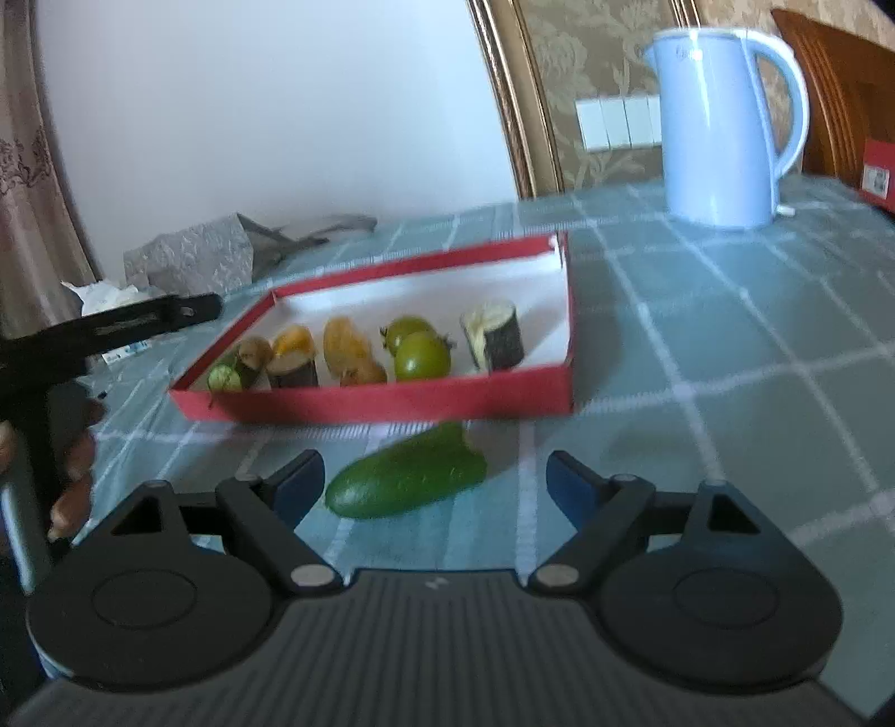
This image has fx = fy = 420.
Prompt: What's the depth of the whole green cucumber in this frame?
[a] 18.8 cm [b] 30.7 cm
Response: [a] 18.8 cm

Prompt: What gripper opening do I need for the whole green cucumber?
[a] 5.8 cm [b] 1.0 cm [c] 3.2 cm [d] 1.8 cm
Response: [c] 3.2 cm

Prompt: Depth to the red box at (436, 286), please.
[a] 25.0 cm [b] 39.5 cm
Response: [b] 39.5 cm

